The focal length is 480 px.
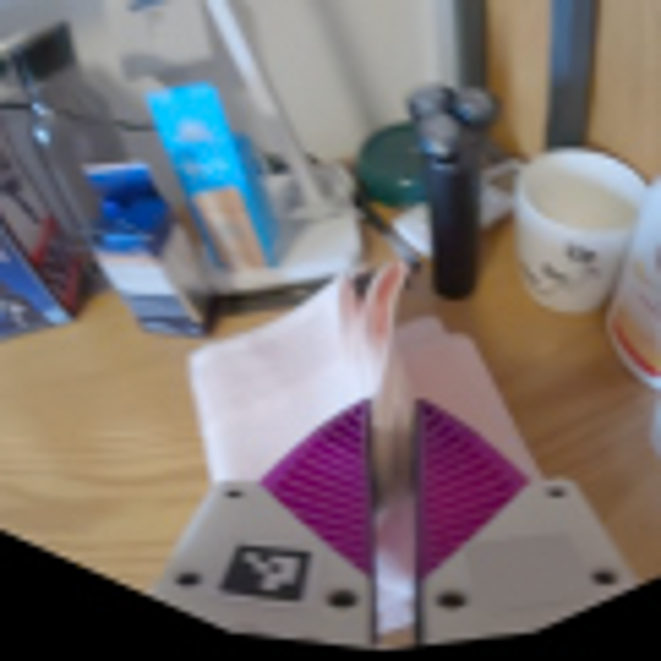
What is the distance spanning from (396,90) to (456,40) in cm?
9.3

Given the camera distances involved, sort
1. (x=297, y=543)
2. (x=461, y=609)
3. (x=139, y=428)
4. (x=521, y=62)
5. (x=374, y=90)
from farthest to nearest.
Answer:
(x=374, y=90) > (x=521, y=62) > (x=139, y=428) > (x=297, y=543) > (x=461, y=609)

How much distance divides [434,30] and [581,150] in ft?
0.779

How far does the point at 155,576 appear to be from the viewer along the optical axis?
0.889 ft

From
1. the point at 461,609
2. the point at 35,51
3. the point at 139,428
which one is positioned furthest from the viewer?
the point at 139,428

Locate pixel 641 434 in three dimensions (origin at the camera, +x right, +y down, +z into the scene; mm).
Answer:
(197, 81, 261)

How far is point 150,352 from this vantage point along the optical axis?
394 millimetres

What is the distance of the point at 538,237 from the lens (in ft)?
0.953

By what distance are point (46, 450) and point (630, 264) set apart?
1.506ft

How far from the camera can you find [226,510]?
0.339 ft

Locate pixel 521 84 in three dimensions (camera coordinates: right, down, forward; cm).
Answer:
(18.6, -23.3, 39.3)

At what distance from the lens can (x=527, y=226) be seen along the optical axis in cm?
29.7

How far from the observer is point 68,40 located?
0.264 metres

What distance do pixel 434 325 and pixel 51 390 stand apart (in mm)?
341

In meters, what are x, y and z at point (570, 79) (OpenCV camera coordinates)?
(0.174, -0.176, 0.279)

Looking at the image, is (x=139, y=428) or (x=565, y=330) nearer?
(x=565, y=330)

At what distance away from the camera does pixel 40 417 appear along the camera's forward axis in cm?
36.7

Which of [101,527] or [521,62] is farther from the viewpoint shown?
[521,62]

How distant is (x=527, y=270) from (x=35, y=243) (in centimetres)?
42.5

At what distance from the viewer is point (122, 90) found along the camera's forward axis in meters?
0.423

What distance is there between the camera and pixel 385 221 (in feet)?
1.406

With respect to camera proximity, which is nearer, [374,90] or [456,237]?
[456,237]

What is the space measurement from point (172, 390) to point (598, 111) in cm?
39.6
